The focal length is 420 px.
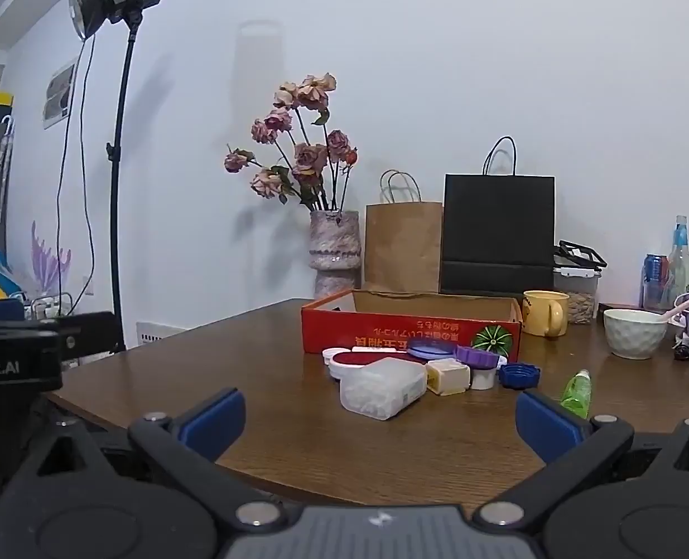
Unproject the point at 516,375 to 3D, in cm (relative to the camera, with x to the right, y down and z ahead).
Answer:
(20.9, 11.7, 46.7)

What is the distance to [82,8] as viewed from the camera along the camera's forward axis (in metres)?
0.799

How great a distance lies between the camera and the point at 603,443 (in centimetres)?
6.9

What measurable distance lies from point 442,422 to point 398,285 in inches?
24.31

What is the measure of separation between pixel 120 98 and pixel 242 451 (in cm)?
109.9

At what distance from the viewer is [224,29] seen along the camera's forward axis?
1.228m

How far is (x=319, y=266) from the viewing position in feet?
3.357

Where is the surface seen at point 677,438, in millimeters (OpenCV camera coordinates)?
(70, 34, 63)

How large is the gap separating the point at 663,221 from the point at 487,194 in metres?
0.461

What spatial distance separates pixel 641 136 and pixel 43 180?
2609mm

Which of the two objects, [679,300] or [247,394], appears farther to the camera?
[679,300]

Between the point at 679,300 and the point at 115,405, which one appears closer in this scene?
the point at 115,405

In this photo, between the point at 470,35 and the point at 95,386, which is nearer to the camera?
the point at 95,386

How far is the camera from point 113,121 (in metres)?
1.500

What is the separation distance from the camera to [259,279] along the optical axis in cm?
125.4

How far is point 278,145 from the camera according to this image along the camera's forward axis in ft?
3.737

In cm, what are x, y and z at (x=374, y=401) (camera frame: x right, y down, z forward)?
(2.9, 12.4, 40.9)

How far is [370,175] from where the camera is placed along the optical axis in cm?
107.5

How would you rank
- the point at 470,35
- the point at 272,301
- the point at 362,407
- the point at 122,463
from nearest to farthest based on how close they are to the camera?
the point at 122,463 → the point at 362,407 → the point at 470,35 → the point at 272,301

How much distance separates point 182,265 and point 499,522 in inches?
57.50

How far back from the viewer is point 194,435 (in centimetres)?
9.3

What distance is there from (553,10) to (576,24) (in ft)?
0.238

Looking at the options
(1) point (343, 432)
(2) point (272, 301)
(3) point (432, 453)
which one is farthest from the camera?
(2) point (272, 301)
